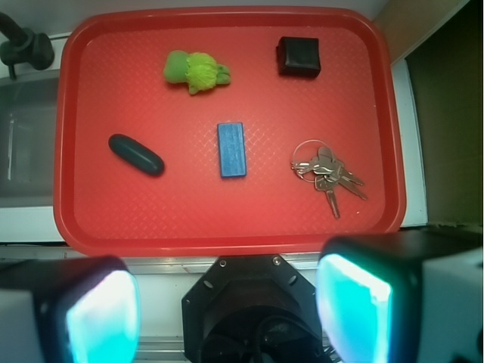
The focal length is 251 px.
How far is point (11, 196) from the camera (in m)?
0.300
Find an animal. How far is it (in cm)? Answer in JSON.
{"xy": [195, 70], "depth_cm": 27.9}
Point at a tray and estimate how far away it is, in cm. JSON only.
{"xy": [84, 219], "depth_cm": 28.9}
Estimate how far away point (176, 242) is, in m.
0.281
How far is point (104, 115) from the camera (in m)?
0.301
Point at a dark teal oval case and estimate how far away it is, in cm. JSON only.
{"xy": [137, 155], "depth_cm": 27.9}
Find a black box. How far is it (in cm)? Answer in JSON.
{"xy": [299, 57], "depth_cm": 28.7}
